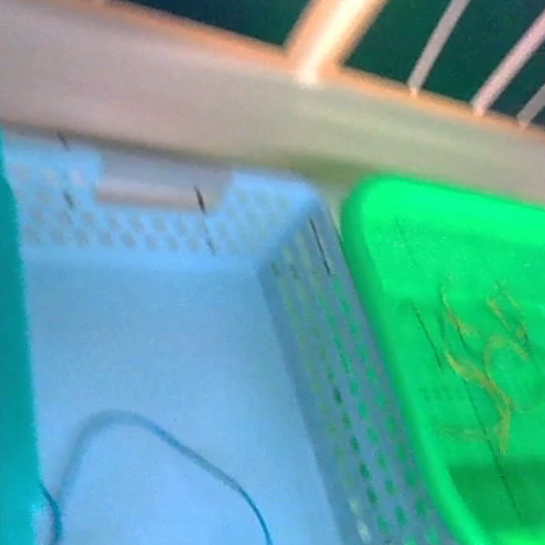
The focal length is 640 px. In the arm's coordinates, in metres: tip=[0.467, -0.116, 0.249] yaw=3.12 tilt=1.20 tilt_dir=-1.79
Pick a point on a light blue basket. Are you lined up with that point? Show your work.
Light blue basket: at (193, 303)
Where the gripper would land if lowered straight down: below the picture
Error right in the picture ≈ 0.072 m
Error up in the picture ≈ 0.222 m
Picture right, in the arm's axes = (cos(yaw), sin(yaw)) = (cos(3.12), sin(3.12)) = (-1.000, 0.022)
Picture up, in the arm's axes = (-sin(yaw), cos(yaw)) = (-0.022, -1.000)
Move = error right * picture right + error up * picture up = 0.072 * (-1.000, 0.022) + 0.222 * (-0.022, -1.000) = (-0.077, -0.220) m
Target = tip + move = (0.467, -0.116) + (-0.077, -0.220) = (0.390, -0.336) m
Length of the move = sqrt((-0.077)^2 + (-0.220)^2) = 0.233 m
Lined up (within 0.02 m)? 0.233 >= 0.02, so no
